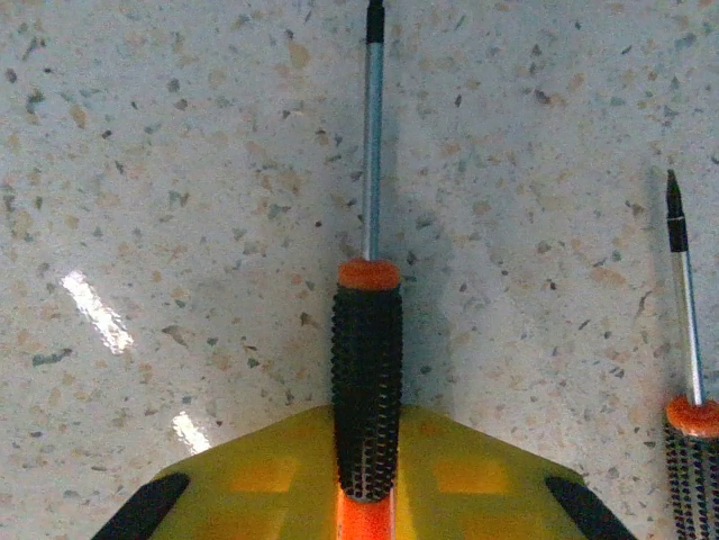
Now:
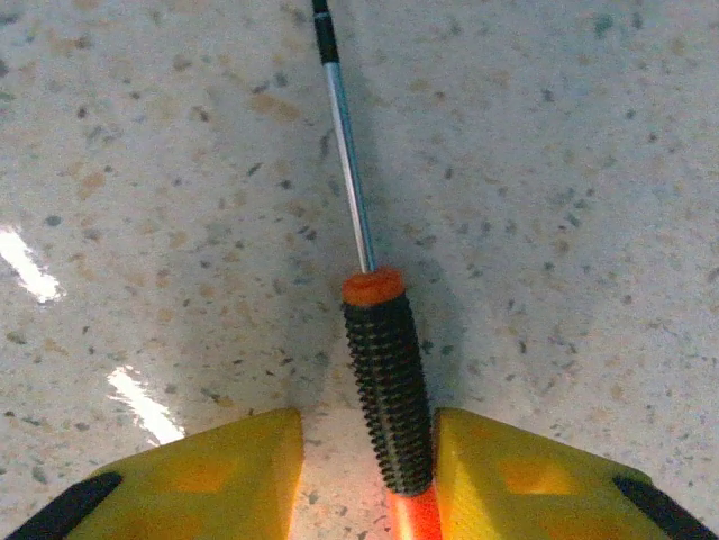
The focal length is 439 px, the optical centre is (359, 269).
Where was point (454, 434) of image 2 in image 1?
on the gripper
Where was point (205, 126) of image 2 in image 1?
[551, 293]
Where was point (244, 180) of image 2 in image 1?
[574, 333]
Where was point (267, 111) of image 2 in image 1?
[600, 280]
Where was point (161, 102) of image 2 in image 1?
[521, 277]
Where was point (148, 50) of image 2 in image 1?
[519, 239]
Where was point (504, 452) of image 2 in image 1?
on the gripper
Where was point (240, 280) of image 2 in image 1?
[558, 411]
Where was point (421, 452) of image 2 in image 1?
on the gripper
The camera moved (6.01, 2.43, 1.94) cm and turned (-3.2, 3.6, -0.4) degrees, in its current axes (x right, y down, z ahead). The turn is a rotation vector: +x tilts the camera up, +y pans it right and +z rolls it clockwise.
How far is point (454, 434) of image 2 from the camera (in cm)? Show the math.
In image 1: it moves with the camera, so can't triangulate
Depth by eye ~ 7.6 cm
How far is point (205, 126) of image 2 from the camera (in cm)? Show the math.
In image 1: (551, 293)
Lens distortion: small
With the camera's turn undone = (551, 293) rotated by (3.2, -3.6, 0.4) degrees = (519, 269)
Parallax in x = 519 - 205 = 314 px
Pixels from centre = 519 - 359 = 160 px
Depth = (focal length * move right - pixels from centre * move ahead) / parallax = (439 * 6.01 - 160 * 1.94) / 314 = (2638.39 - 310.4) / 314 = 2327.99 / 314 = 7.4 cm
